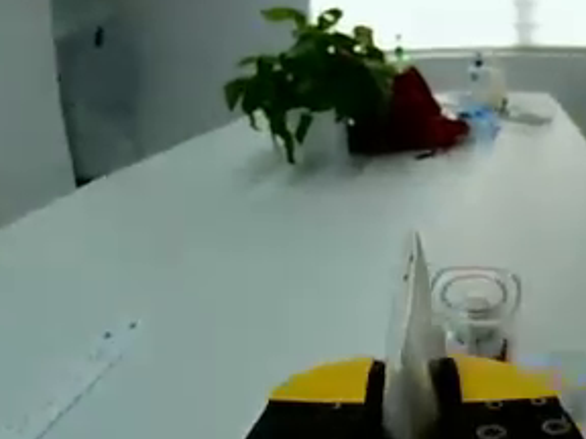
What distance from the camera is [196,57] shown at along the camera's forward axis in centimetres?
268.0

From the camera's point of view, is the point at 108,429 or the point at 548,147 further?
the point at 548,147

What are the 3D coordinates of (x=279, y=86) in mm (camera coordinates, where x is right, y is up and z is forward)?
(-34, 274, 875)

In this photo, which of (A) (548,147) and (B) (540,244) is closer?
(B) (540,244)

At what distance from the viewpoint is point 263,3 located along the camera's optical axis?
237.1 cm

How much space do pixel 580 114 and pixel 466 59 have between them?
0.704m

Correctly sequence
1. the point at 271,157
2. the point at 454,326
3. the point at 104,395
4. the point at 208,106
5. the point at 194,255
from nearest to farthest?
the point at 454,326, the point at 104,395, the point at 194,255, the point at 271,157, the point at 208,106

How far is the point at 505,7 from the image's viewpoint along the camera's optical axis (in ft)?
6.173

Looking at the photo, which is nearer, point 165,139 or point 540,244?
point 540,244

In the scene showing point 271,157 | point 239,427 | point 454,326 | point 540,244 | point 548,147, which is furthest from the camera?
point 271,157

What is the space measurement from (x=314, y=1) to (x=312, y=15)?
0.307 ft

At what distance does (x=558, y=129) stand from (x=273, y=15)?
80.4cm

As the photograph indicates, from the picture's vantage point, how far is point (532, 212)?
22.58 inches

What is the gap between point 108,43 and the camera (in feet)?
9.640

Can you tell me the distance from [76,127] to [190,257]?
3.383m

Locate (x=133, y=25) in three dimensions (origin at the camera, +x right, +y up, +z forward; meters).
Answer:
(-1.248, 1.330, 2.793)

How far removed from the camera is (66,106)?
3354 mm

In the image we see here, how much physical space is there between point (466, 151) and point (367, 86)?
272 mm

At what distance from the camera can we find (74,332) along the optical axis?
462mm

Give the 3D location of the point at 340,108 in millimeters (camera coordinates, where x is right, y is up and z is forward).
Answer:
(94, 225, 854)

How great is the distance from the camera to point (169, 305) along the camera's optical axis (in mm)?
500

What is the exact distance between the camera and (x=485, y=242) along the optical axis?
0.520m

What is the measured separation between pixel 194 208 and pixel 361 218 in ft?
1.063
